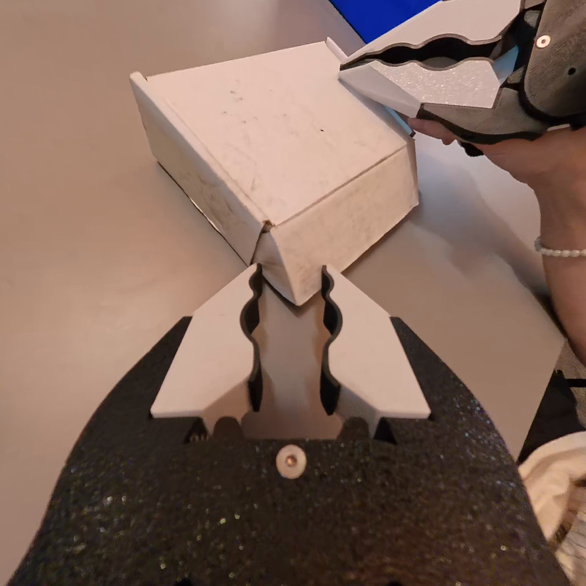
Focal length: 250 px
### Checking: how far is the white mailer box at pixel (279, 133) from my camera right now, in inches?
About 5.7 in.

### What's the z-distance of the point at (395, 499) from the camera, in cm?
About 4.5 cm.

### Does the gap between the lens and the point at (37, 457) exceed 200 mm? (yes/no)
No.

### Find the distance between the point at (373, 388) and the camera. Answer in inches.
About 2.7 in.

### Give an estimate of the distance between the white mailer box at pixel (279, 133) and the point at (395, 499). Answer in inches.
About 6.6 in.

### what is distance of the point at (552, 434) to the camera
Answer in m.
About 0.275 m.

